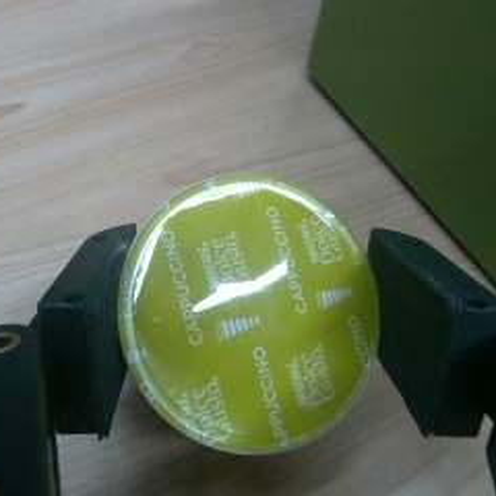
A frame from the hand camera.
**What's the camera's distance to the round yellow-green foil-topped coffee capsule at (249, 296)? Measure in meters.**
0.09

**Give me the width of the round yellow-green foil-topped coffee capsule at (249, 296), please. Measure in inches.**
2

